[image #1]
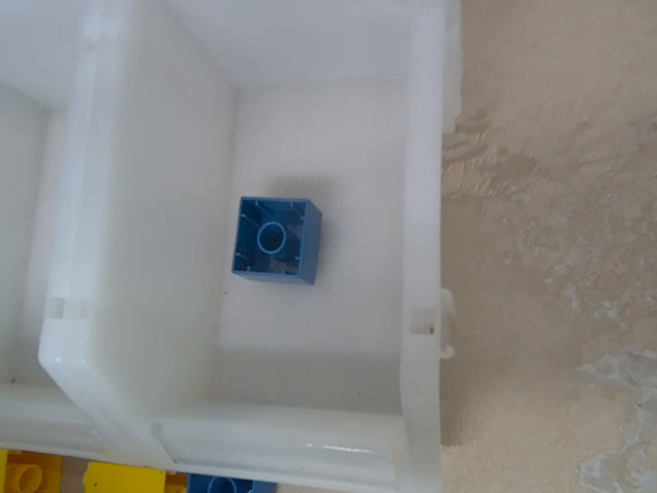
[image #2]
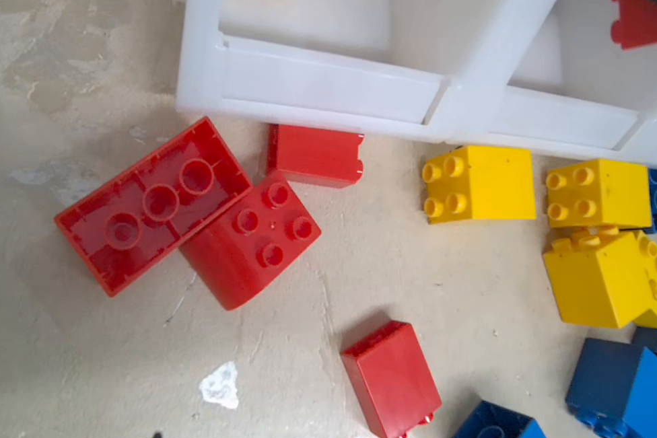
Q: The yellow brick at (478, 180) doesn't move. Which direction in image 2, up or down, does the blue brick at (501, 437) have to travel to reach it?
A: up
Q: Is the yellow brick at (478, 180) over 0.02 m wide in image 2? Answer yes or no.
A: yes
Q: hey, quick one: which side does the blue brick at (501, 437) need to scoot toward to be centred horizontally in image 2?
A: left
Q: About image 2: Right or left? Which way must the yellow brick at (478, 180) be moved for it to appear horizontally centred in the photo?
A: left
